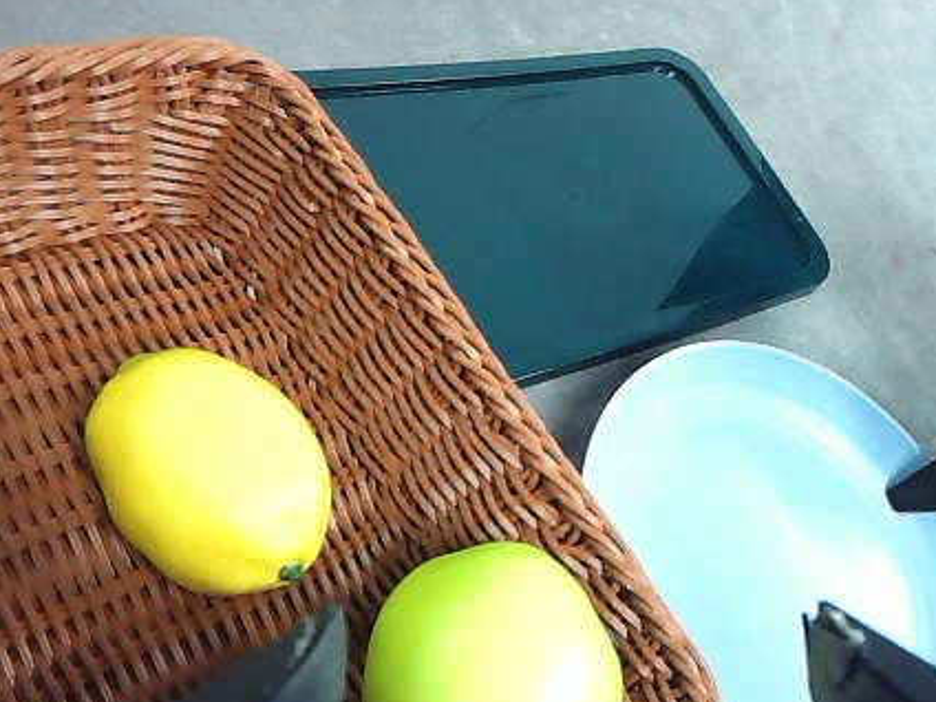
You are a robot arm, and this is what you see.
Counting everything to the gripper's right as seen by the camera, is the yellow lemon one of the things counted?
no
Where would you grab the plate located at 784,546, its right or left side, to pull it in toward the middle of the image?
left
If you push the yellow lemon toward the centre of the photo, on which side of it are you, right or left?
left
